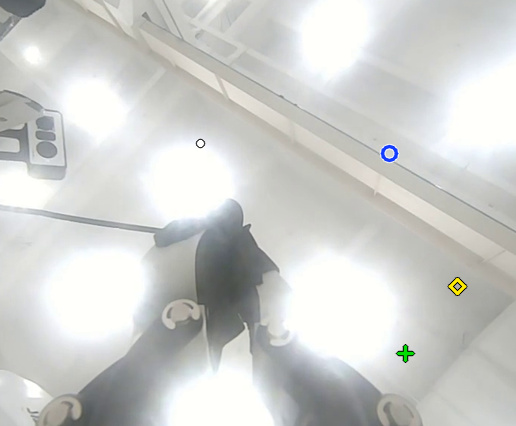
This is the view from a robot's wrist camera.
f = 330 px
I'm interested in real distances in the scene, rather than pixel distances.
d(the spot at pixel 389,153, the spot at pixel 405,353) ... 248 centimetres.
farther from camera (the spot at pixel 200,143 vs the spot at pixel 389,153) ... The spot at pixel 200,143.
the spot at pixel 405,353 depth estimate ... 417 centimetres.
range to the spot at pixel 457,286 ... 404 centimetres.
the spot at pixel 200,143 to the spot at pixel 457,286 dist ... 437 centimetres.
